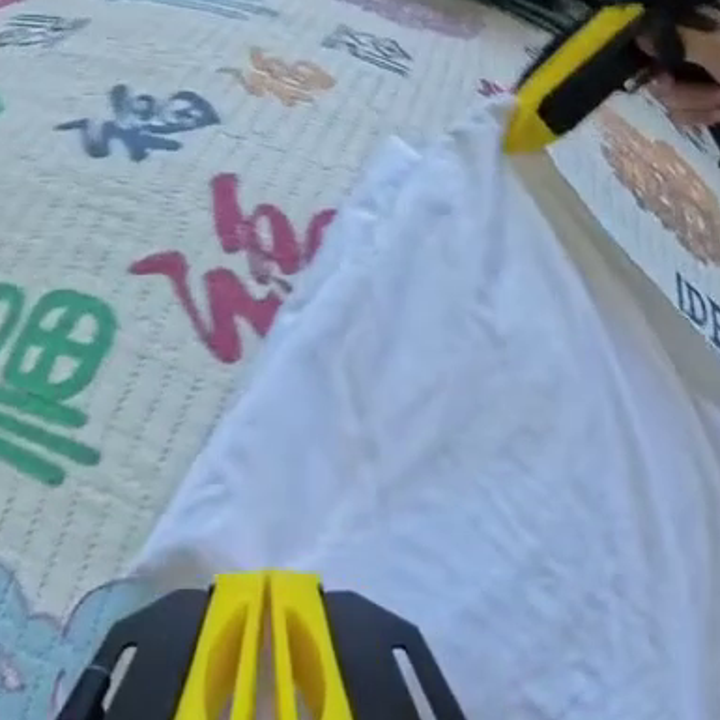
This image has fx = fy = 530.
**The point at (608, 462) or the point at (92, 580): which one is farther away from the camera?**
point at (608, 462)

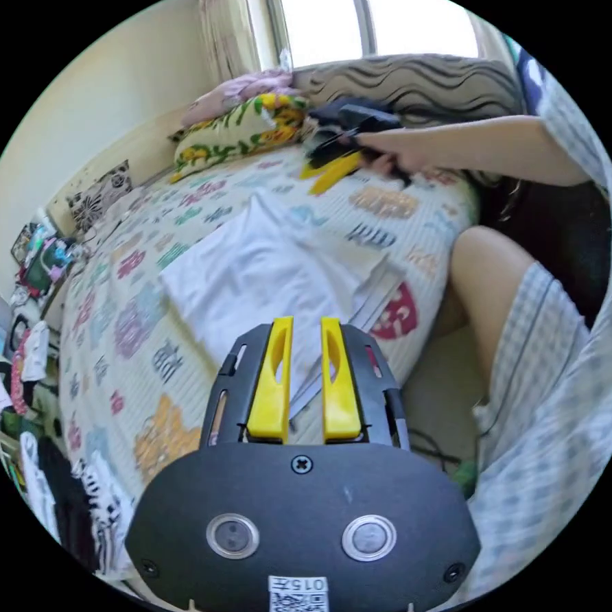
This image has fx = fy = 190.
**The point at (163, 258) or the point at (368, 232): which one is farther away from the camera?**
point at (163, 258)

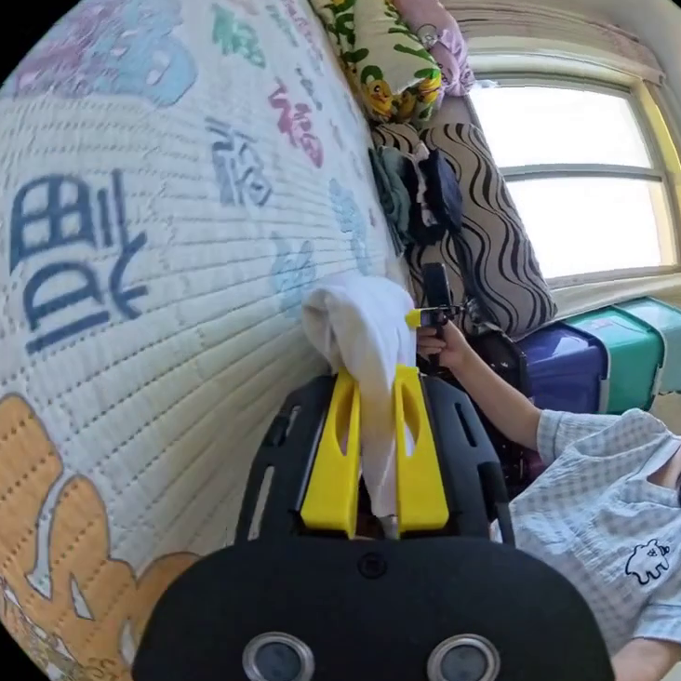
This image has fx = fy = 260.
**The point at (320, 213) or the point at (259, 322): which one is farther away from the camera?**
point at (320, 213)

